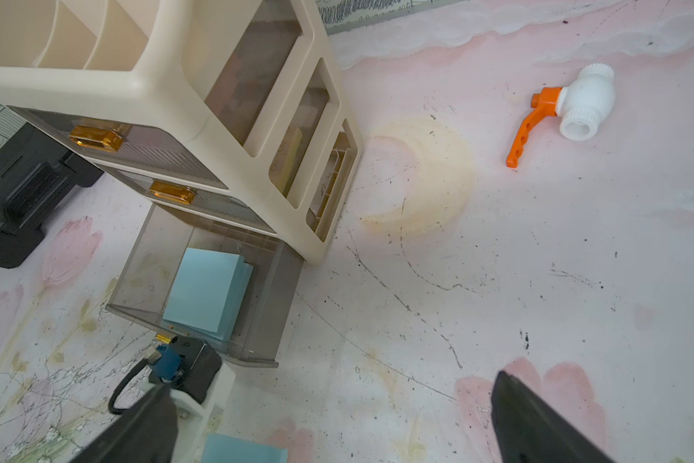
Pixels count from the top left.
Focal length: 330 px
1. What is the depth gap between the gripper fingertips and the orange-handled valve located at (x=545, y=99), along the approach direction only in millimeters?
291
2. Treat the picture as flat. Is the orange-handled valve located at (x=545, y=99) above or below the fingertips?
above
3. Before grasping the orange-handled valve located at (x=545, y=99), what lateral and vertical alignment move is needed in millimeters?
right by 217 and up by 30
